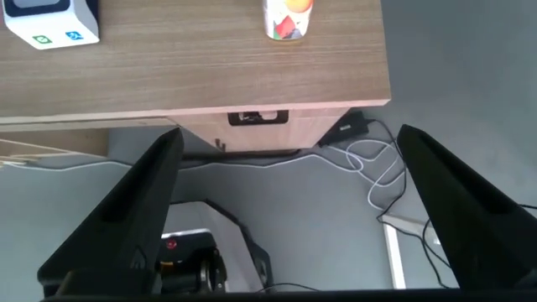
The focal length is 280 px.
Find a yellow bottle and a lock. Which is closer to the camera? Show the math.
Yellow bottle: at (289, 17), depth ≈ 33.4 cm
Lock: at (247, 117), depth ≈ 45.8 cm
Compare the depths: 33.4 < 45.8
Closer to the camera: yellow bottle
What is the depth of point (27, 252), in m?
1.05
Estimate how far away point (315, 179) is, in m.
1.08
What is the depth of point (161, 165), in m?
0.10
